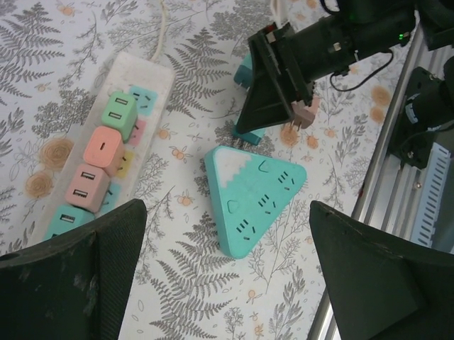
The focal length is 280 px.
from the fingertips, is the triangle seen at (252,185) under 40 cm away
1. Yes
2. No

1

